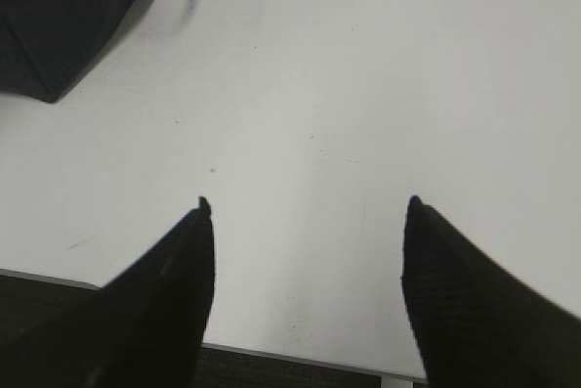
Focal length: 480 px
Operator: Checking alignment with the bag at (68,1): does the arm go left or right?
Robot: left
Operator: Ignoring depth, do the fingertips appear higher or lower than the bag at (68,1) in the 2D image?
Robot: lower
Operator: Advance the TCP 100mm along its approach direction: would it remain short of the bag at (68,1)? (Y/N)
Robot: Y
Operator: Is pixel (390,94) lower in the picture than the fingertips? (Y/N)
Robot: N
